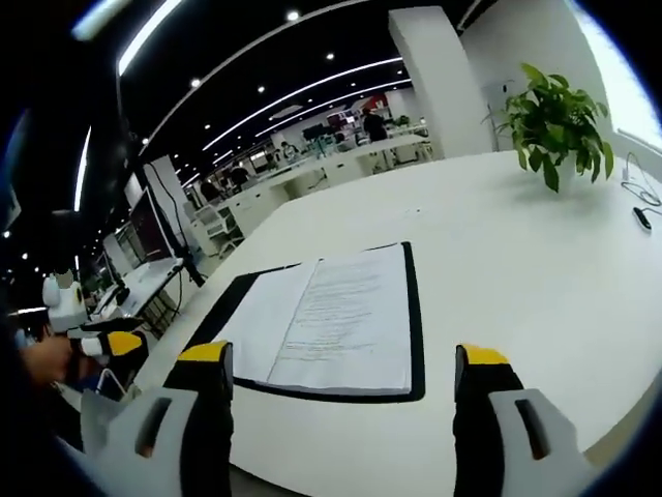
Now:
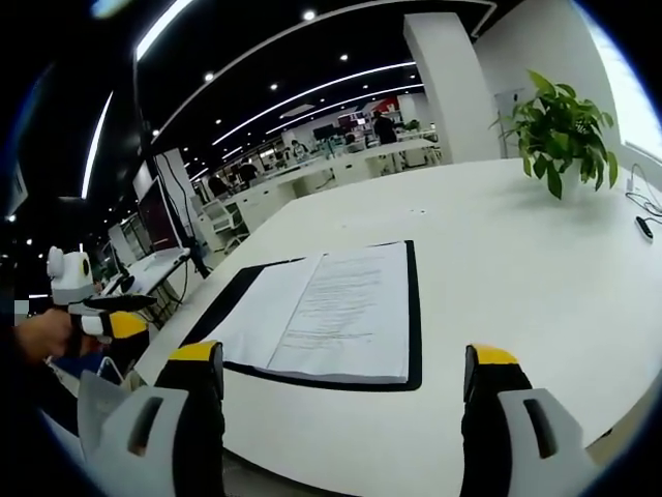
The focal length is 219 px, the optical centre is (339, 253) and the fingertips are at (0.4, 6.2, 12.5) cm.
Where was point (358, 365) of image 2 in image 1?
[360, 377]
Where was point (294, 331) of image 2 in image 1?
[292, 343]
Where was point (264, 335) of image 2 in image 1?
[262, 347]
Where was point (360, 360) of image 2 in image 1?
[362, 372]
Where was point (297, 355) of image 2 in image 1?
[297, 368]
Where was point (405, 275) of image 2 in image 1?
[404, 280]
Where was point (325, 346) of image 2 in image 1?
[325, 358]
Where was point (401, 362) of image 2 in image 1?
[404, 373]
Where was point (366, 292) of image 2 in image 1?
[365, 299]
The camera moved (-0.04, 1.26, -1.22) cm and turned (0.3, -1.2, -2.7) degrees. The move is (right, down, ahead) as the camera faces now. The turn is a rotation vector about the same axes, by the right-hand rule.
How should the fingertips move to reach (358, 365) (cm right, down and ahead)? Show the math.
Match in image 1: (360, 377)
Lens distortion: too large to triangulate
Depth ≈ 22.7 cm
Right of the camera ≈ 2.2 cm
Down from the camera ≈ 12.8 cm
From the fingertips = (right, down, depth) − fingertips = (2.2, 12.8, 22.7) − (0.4, 6.2, 12.5) = (1.8, 6.6, 10.2) cm
Between the fingers? no
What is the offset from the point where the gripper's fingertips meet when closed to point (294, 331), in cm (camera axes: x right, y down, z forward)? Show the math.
Match in image 1: (292, 343)
Lens distortion: too large to triangulate
Depth ≈ 31.3 cm
Right of the camera ≈ -6.9 cm
Down from the camera ≈ 11.8 cm
From the fingertips = (right, down, depth) − fingertips = (-6.9, 11.8, 31.3) − (0.4, 6.2, 12.5) = (-7.3, 5.6, 18.8) cm
Between the fingers? no
